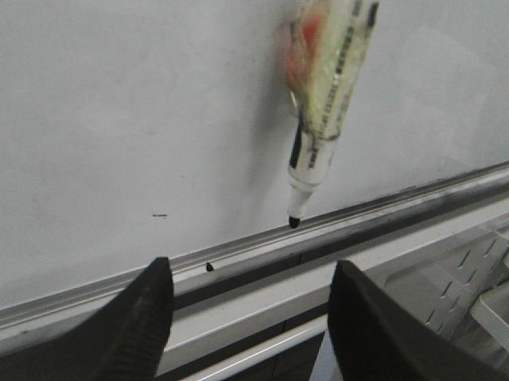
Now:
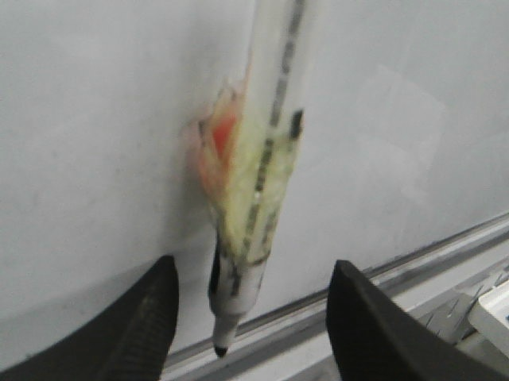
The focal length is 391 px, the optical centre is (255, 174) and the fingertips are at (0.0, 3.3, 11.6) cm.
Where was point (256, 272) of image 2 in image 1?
[329, 147]
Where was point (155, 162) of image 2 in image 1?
[254, 59]
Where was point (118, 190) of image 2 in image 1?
[227, 79]
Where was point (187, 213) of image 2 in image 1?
[273, 107]
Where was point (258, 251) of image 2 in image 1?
[332, 128]
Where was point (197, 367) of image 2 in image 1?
[268, 251]
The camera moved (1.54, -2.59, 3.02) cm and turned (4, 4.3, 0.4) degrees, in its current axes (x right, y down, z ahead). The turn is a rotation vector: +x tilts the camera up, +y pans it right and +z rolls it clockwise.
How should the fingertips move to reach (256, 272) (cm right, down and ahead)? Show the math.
Match in image 1: (329, 147)
Lens distortion: small
Without the rotation = (329, 147) rotated by (-4, -4.3, -0.4) degrees = (299, 174)
Shift in y = 174 - 272 = -98 px
Pixels from centre = 174 - 174 = 0 px
Depth = (focal length * move down - pixels from centre * move ahead) / shift = (391 * (-2.59) - 0 * 3.02) / (-98) = (-1012.69 - 0) / (-98) = -1012.69 / (-98) = 10.3 cm
Right of the camera = (x - centre x) * depth / focal length = (256 - 255) * 10.3 / 391 = 0.0 cm
Down from the camera = (y - centre y) * depth / focal length = (272 - 174) * 10.3 / 391 = 2.6 cm
Offset = (right, down, depth) - fingertips = (0.0, 2.6, 10.3) - (0.0, 3.3, 11.6) = (0.0, -0.7, -1.3) cm
Would closing now pinch that exact spot? maybe
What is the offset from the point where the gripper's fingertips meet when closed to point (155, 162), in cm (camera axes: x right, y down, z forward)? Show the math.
Match in image 1: (254, 59)
Lens distortion: small
Without the rotation = (254, 59) rotated by (-4, -4.3, -0.4) degrees = (224, 88)
Shift in y = 88 - 162 = -74 px
Pixels from centre = 88 - 174 = -86 px
Depth = (focal length * move down - pixels from centre * move ahead) / shift = (391 * (-2.59) - (-86) * 3.02) / (-74) = (-1012.69 - (-259.72)) / (-74) = -752.97 / (-74) = 10.2 cm
Right of the camera = (x - centre x) * depth / focal length = (155 - 255) * 10.2 / 391 = -2.6 cm
Down from the camera = (y - centre y) * depth / focal length = (162 - 174) * 10.2 / 391 = -0.3 cm
Offset = (right, down, depth) - fingertips = (-2.6, -0.3, 10.2) - (0.0, 3.3, 11.6) = (-2.6, -3.6, -1.4) cm
Would closing now pinch that exact spot? no
